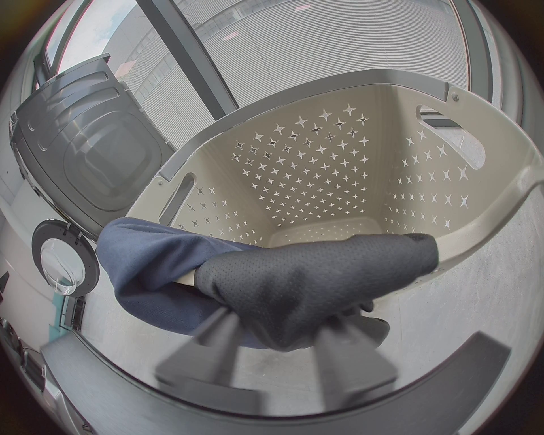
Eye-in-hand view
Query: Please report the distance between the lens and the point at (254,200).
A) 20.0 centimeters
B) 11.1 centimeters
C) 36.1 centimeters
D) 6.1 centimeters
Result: C) 36.1 centimeters
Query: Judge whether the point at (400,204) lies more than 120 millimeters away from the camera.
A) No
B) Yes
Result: B) Yes
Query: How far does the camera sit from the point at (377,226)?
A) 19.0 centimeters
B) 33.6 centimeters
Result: B) 33.6 centimeters
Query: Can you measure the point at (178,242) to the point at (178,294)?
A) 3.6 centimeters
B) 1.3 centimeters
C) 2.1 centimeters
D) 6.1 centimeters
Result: A) 3.6 centimeters
